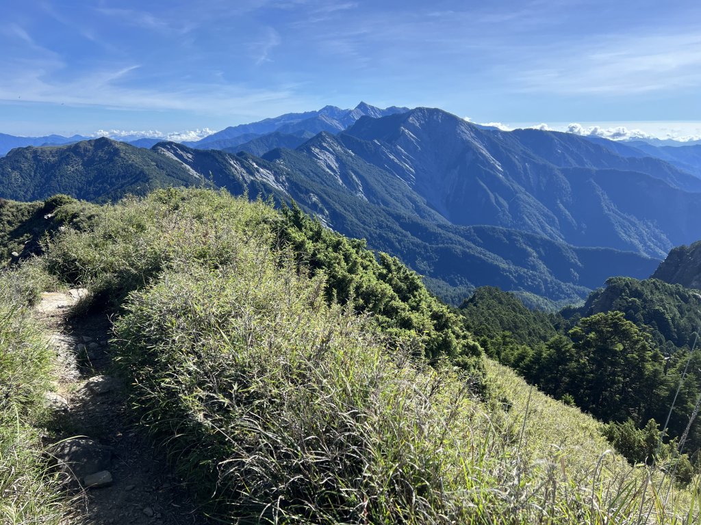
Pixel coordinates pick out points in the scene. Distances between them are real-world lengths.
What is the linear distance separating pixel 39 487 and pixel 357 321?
154 inches

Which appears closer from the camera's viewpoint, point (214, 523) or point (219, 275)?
point (214, 523)

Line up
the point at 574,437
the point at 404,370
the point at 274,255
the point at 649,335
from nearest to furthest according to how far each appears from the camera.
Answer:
the point at 404,370
the point at 274,255
the point at 574,437
the point at 649,335

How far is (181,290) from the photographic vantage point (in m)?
5.08

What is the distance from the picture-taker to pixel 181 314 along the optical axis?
15.4 feet

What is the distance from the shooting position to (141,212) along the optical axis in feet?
35.5

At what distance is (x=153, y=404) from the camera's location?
4121mm

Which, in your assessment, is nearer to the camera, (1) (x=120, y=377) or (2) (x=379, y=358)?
(2) (x=379, y=358)

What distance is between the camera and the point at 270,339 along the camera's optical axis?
3984 mm

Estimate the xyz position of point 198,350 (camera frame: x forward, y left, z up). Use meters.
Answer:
(3.97, 1.73, -1.01)

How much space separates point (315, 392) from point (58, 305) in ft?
25.1

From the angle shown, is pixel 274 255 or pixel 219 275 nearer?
pixel 219 275

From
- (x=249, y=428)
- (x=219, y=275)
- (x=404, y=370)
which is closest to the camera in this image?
(x=249, y=428)

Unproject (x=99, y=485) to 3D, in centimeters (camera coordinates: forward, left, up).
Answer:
(372, 269, -240)

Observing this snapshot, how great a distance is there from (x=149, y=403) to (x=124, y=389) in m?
1.22

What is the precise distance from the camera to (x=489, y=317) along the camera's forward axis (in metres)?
70.8

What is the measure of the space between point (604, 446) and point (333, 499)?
1558 centimetres

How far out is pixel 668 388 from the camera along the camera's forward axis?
30.9 m

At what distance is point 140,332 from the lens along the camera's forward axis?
4.66 metres

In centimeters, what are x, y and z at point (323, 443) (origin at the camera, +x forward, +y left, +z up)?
(282, 22, -147)

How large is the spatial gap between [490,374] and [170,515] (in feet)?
54.8

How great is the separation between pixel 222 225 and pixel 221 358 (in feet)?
16.7

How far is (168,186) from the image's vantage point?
1396 centimetres
